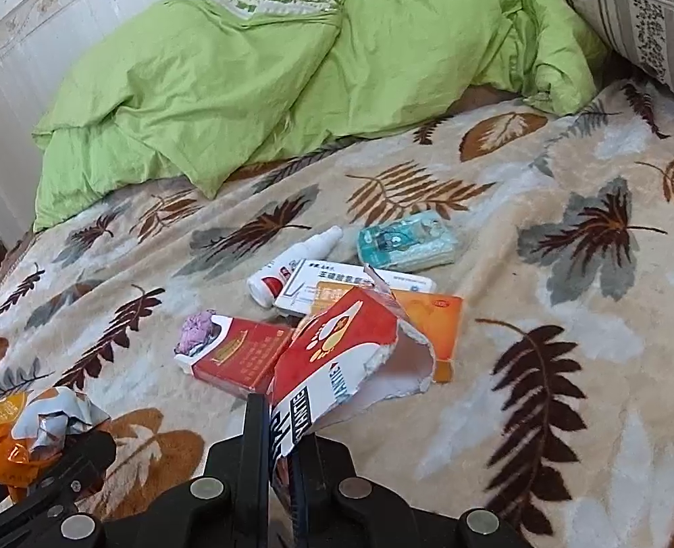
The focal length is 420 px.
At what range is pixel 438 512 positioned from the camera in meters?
0.175

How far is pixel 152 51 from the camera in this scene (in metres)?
0.555

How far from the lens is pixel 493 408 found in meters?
0.214

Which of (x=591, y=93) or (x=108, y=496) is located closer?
(x=108, y=496)

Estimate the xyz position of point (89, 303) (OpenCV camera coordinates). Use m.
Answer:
(-0.279, 0.032, 0.410)

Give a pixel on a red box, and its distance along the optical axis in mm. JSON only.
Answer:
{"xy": [240, 353], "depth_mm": 285}

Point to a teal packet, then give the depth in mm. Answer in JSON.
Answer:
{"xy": [406, 241], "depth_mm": 333}

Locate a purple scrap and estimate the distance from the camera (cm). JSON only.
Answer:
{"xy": [200, 329], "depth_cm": 32.1}

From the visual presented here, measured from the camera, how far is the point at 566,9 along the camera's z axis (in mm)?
465

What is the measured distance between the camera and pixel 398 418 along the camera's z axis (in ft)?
0.746

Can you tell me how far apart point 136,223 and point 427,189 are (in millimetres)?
435

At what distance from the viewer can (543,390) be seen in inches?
8.33

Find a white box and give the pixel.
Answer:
(331, 271)

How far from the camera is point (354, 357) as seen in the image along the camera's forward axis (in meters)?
0.099

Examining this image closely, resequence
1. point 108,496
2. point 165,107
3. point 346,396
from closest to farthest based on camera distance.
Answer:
point 346,396 < point 108,496 < point 165,107

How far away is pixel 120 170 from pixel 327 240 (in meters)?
0.435

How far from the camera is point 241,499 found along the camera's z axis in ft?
0.240

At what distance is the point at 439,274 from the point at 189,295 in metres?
0.236

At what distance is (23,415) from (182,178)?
1.833 ft

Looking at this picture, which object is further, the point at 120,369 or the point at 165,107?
the point at 165,107

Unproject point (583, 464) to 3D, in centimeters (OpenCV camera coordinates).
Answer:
(12.9, 9.2, 16.8)
